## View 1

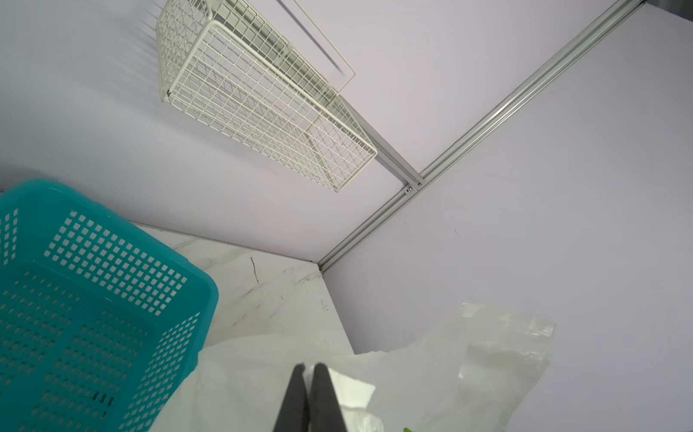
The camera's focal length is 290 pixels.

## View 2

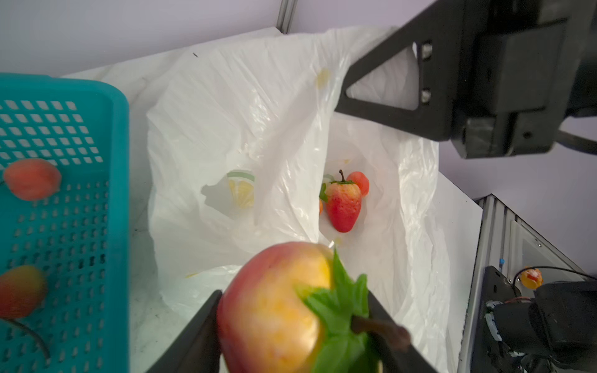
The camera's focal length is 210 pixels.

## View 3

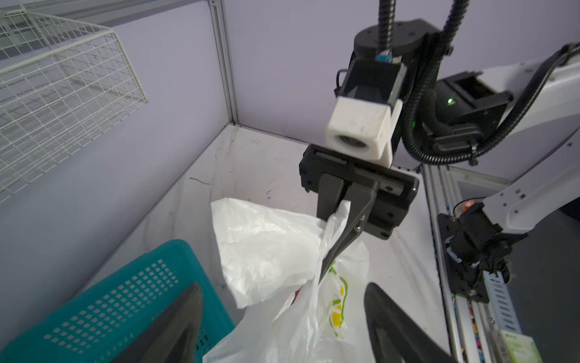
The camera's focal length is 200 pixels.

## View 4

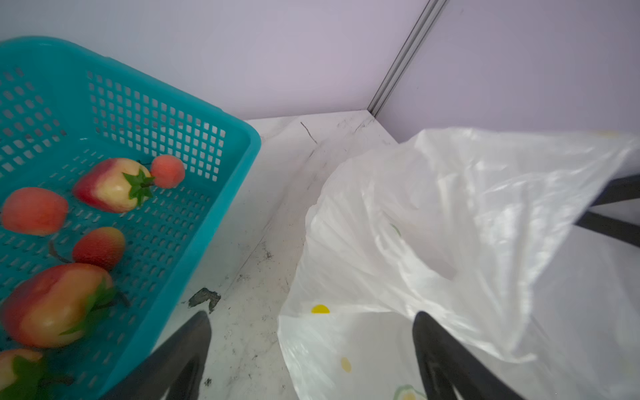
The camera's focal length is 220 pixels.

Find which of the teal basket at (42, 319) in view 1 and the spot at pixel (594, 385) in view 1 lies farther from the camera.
spot at pixel (594, 385) in view 1
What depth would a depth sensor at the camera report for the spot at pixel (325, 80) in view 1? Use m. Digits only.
0.479
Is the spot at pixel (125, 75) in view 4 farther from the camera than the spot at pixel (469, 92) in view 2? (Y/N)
Y
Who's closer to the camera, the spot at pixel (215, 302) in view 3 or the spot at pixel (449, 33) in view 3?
spot at pixel (449, 33) in view 3
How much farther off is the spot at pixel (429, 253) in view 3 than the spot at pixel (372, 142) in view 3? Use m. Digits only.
0.389
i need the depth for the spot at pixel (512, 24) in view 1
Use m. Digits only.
0.592
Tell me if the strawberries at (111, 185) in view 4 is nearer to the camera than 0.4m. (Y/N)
Y
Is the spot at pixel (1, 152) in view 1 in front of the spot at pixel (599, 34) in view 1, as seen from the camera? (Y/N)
Y
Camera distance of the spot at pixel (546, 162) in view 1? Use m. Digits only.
0.719
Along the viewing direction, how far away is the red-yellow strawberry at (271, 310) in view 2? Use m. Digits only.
0.065
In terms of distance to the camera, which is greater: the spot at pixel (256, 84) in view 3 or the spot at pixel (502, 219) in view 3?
spot at pixel (256, 84) in view 3
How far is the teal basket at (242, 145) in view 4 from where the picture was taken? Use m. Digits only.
0.280
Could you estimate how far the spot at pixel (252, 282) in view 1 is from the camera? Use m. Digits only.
0.639
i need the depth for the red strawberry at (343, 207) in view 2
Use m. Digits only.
0.313
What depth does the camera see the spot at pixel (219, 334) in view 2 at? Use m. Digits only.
0.072
